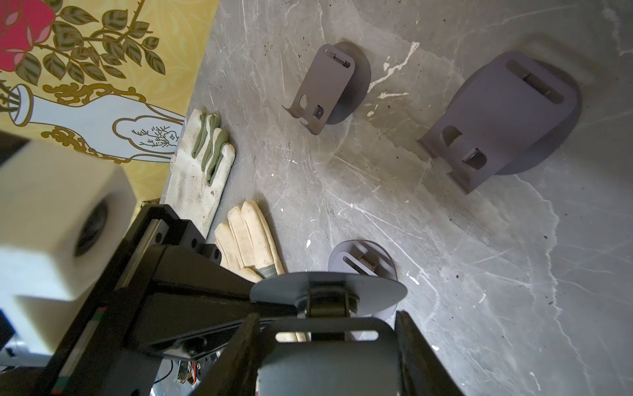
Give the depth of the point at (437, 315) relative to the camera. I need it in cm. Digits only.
20.4

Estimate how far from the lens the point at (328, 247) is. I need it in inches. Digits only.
10.5

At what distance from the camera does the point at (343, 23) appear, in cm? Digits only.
25.5

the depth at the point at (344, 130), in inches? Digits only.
10.0

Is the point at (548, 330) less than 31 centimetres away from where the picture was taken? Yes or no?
Yes

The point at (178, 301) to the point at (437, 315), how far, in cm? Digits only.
20.6

